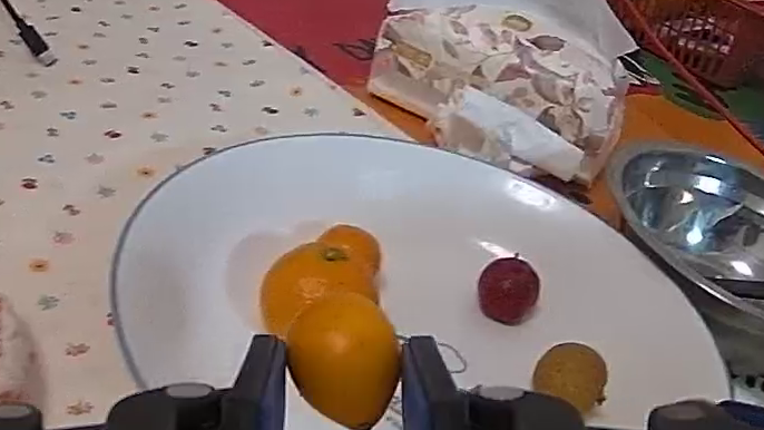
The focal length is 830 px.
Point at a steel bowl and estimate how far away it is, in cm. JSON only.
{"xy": [701, 212], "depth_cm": 37.7}
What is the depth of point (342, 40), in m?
0.546
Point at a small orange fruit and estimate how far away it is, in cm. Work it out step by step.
Position in the image: (342, 342)
Endpoints: (343, 292), (343, 424)
Span in pixels = 424 - 292 = 132 px
Physical span ~ 2.5 cm
Depth = focal length * physical span / span in pixels = 830 * 2.5 / 132 = 15.7 cm
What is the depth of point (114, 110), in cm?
39.5
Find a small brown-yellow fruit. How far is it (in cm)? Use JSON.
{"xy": [570, 372], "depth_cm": 26.1}
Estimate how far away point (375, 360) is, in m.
0.149
